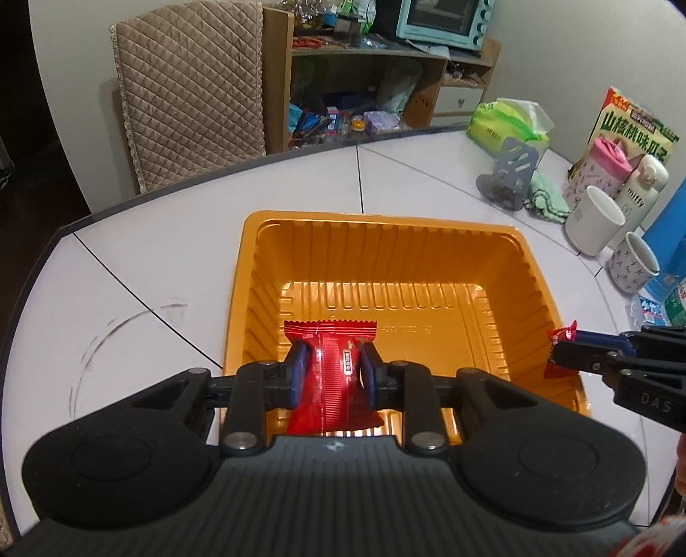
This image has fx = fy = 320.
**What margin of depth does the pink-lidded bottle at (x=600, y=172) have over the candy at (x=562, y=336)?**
The pink-lidded bottle at (x=600, y=172) sits 0.204m further back.

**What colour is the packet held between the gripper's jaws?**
The packet is red.

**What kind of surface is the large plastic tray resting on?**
It is resting on a white table with dark lines across its top.

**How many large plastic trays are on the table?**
One

